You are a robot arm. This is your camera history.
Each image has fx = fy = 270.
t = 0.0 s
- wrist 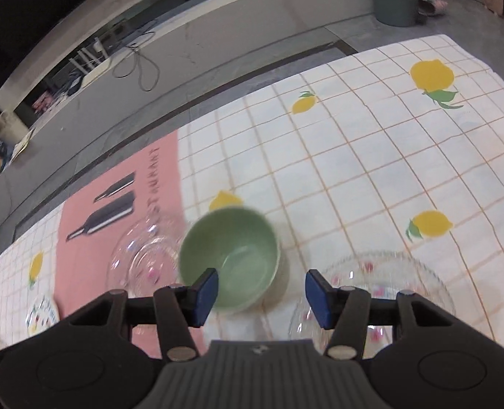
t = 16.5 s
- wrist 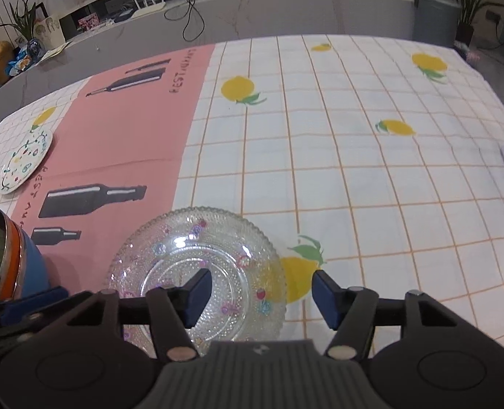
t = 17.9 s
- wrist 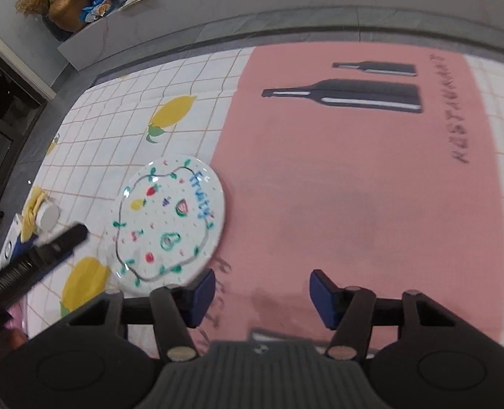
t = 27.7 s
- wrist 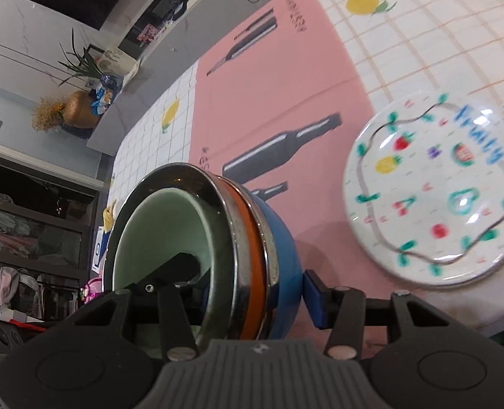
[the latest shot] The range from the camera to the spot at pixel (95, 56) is 156.7 cm.
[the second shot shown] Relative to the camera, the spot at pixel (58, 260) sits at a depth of 24.2 cm.
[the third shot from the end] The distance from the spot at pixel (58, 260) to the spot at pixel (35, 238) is 6.8 cm.
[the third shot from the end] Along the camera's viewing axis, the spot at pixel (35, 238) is 26.4 cm out.
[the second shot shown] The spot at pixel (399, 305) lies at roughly 8.0 cm from the camera.
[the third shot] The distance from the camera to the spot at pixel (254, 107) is 28.9 cm.
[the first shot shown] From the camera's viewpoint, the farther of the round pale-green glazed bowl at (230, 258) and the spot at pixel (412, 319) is the round pale-green glazed bowl at (230, 258).
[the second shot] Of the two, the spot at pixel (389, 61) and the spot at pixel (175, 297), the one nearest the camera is the spot at pixel (175, 297).
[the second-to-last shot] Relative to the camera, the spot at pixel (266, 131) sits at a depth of 27.0 cm.
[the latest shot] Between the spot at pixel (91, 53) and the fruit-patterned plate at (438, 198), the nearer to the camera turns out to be the fruit-patterned plate at (438, 198).
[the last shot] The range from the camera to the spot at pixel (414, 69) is 21.0 cm.
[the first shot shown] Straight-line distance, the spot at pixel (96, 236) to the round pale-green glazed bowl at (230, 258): 24.9 cm.
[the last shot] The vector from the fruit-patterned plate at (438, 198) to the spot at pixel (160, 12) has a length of 187.9 cm.
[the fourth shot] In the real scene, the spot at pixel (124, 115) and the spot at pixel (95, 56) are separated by 54.1 cm, point to point.
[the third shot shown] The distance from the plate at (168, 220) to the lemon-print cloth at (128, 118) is 20.8 cm.
